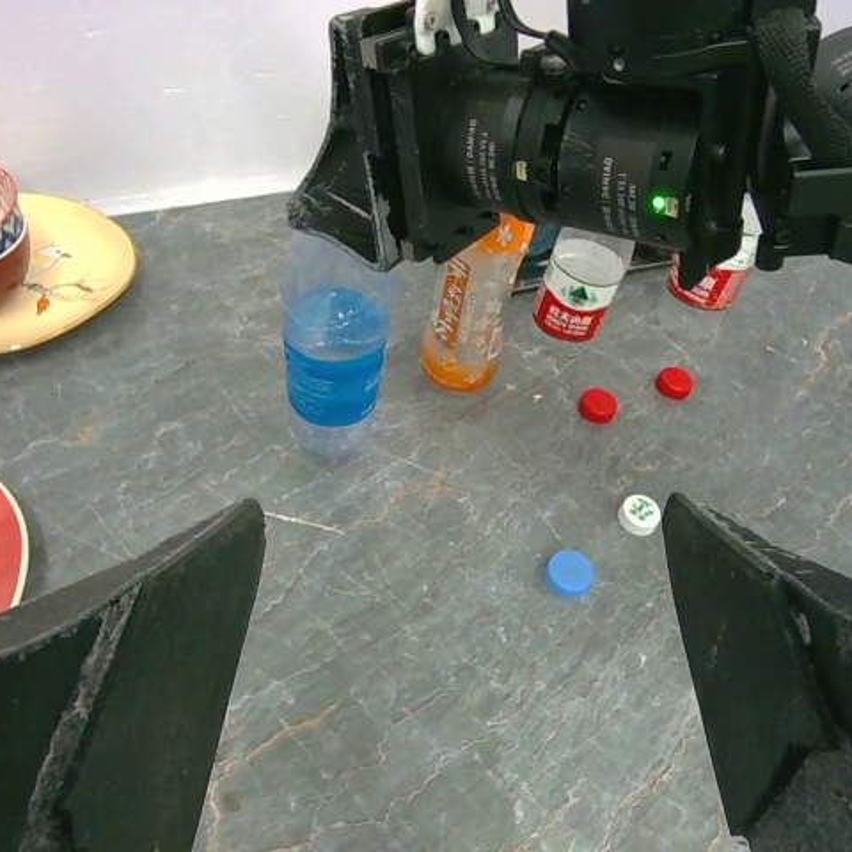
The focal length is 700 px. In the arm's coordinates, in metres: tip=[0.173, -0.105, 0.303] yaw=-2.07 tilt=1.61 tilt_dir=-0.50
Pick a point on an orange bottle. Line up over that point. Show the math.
Orange bottle: at (474, 283)
Spot straight below the gripper: (381, 830)
Error right in the image: about 0.032 m
Error up in the image: about 0.315 m
Image right, in the arm's axes = (cos(yaw), sin(yaw)) = (cos(-2.07), sin(-2.07)) = (-0.479, -0.878)
Image up, in the arm's axes = (-sin(yaw), cos(yaw)) = (0.878, -0.479)
Move = error right * image right + error up * image up = 0.032 * (-0.479, -0.878) + 0.315 * (0.878, -0.479) = (0.261, -0.179) m
Goal = tip + move = (0.173, -0.105) + (0.261, -0.179) = (0.434, -0.284) m
Distance to move = sqrt(0.261^2 + (-0.179)^2) = 0.316 m
Lined up before the move (within 0.02 m)? 0.316 >= 0.02, so no
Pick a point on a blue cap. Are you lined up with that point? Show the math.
Blue cap: at (570, 572)
Spot straight below the gripper: (381, 830)
Error right in the image: about 0.115 m
Error up in the image: about 0.158 m
Image right, in the arm's axes = (cos(yaw), sin(yaw)) = (cos(-2.07), sin(-2.07)) = (-0.479, -0.878)
Image up, in the arm's axes = (-sin(yaw), cos(yaw)) = (0.878, -0.479)
Move = error right * image right + error up * image up = 0.115 * (-0.479, -0.878) + 0.158 * (0.878, -0.479) = (0.084, -0.177) m
Goal = tip + move = (0.173, -0.105) + (0.084, -0.177) = (0.257, -0.282) m
Distance to move = sqrt(0.084^2 + (-0.177)^2) = 0.196 m
Lined up (within 0.02 m)? 0.196 >= 0.02, so no
